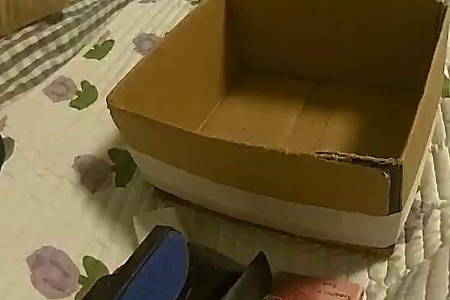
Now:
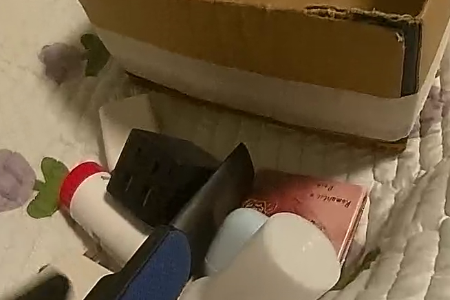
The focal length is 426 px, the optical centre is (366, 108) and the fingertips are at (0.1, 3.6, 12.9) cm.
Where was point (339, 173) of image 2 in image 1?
[340, 273]
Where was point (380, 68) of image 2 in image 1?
[372, 196]
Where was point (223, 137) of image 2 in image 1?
[242, 245]
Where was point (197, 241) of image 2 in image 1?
out of view
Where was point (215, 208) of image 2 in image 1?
out of view
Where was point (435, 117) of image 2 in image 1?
[417, 226]
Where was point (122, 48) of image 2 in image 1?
[152, 168]
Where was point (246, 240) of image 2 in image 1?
out of view
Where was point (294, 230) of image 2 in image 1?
out of view
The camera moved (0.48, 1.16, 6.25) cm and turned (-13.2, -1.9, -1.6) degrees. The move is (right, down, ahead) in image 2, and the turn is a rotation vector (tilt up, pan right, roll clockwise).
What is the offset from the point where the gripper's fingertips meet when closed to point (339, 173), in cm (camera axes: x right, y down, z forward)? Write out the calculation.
Match in image 1: (340, 273)
Lens distortion: too large to triangulate
Depth ≈ 25.2 cm
Right of the camera = (x - centre x) * depth / focal length = (339 - 366) * 25.2 / 426 = -1.6 cm
Down from the camera = (y - centre y) * depth / focal length = (173 - 108) * 25.2 / 426 = 3.8 cm
Offset = (right, down, depth) - fingertips = (-1.6, 3.8, 25.2) - (0.1, 3.6, 12.9) = (-1.7, 0.2, 12.3) cm
Would closing now pinch that exact spot? no
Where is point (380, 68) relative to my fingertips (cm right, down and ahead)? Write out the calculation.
Match in image 1: (372, 196)
Lens distortion: too large to triangulate
Depth ≈ 18.5 cm
Right of the camera = (x - centre x) * depth / focal length = (380 - 366) * 18.5 / 426 = 0.6 cm
Down from the camera = (y - centre y) * depth / focal length = (68 - 108) * 18.5 / 426 = -1.7 cm
Offset = (right, down, depth) - fingertips = (0.6, -1.7, 18.5) - (0.1, 3.6, 12.9) = (0.5, -5.3, 5.6) cm
Would closing now pinch that exact spot? no
